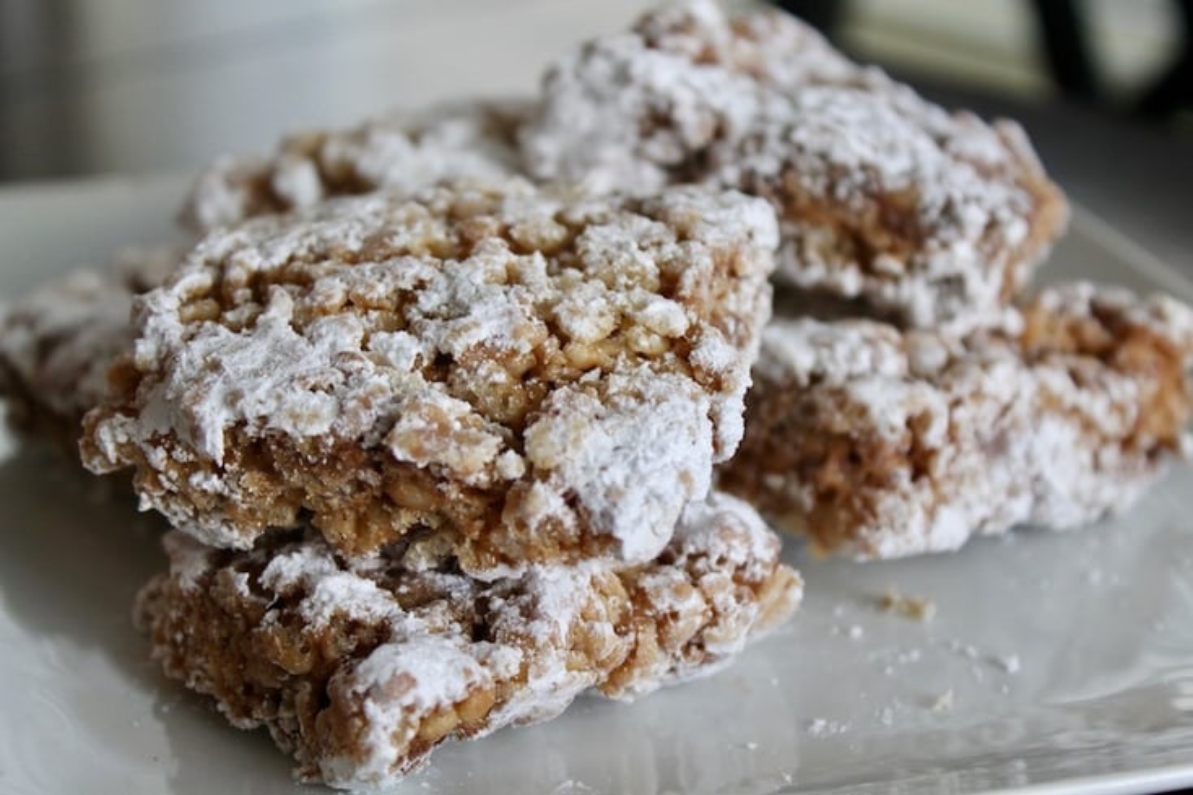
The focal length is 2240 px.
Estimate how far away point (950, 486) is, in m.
0.229
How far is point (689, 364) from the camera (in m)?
0.201
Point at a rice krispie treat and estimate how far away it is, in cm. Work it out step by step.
Position in the image: (449, 373)
Edge pixels: (88, 417), (756, 334)
Size in the image = √((756 - 88)² + (417 - 334)²) = 673 px
Actual size ≈ 6.0 cm
Distance = focal length · actual size / size in the image = 2240 · 6.0 / 673 = 20.0 cm
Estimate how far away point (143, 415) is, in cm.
20.1
